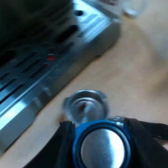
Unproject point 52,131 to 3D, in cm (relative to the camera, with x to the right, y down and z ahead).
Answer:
(-4.8, 7.4, 33.3)

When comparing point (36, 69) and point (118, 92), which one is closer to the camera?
point (36, 69)

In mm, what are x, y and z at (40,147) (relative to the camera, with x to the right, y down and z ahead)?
(-65, 94, 318)

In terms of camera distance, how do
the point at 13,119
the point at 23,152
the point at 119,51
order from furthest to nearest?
1. the point at 119,51
2. the point at 23,152
3. the point at 13,119

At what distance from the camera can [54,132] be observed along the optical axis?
331mm

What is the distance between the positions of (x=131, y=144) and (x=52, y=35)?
0.309 meters

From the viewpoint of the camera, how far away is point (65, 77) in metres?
0.344

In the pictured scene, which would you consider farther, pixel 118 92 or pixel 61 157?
pixel 118 92

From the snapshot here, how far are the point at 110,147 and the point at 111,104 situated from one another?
278 mm

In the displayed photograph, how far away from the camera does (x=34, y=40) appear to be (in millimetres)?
362

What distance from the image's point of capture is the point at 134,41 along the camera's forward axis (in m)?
0.448

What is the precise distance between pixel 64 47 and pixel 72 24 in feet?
0.187

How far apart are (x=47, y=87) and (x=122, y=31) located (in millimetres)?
232

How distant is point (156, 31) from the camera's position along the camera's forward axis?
467 millimetres

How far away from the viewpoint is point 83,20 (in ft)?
1.291

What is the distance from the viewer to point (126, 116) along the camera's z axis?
0.350 metres

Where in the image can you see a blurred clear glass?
[132, 6]

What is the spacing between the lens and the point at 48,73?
0.326 m
